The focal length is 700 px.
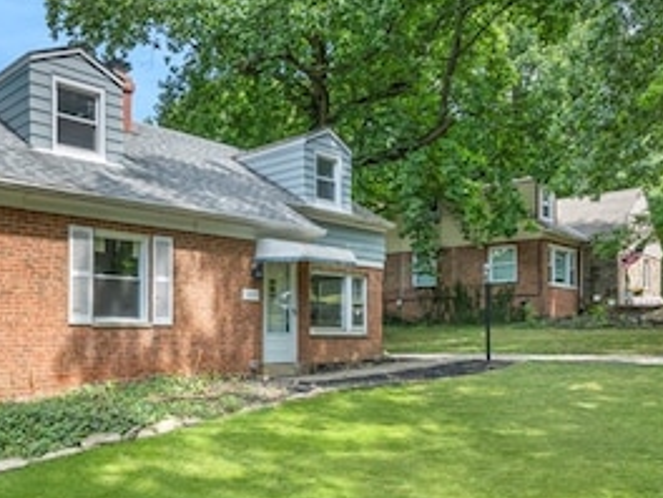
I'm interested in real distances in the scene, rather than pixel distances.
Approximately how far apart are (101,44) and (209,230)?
15.0 m

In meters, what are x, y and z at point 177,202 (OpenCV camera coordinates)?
(-2.52, -0.72, 11.15)

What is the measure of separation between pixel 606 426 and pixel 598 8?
6.53 m

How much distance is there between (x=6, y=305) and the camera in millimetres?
8985

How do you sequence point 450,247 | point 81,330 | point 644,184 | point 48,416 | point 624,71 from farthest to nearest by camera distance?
point 450,247, point 644,184, point 624,71, point 81,330, point 48,416

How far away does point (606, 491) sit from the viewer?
6.07 metres

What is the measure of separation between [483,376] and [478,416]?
3.63 metres

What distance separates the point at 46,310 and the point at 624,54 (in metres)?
9.44

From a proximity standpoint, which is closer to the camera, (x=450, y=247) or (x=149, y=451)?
(x=149, y=451)

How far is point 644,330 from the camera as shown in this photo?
21533 millimetres

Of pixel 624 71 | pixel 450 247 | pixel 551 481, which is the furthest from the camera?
pixel 450 247

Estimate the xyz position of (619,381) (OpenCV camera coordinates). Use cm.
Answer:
(435, 213, 1179)

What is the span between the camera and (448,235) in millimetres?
28938

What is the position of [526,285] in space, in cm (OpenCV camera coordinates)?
(703, 153, 2822)

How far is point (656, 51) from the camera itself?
12.2 metres

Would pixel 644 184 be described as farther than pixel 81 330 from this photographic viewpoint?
Yes

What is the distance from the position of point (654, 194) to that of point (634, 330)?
3.85 meters

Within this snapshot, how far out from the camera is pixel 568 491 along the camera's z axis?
6063 mm

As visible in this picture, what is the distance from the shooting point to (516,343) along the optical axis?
63.8 ft

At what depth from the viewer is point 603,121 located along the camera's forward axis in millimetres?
13459

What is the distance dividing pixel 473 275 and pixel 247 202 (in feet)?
54.0

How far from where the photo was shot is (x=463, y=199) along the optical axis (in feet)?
72.6

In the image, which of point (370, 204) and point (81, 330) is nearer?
point (81, 330)
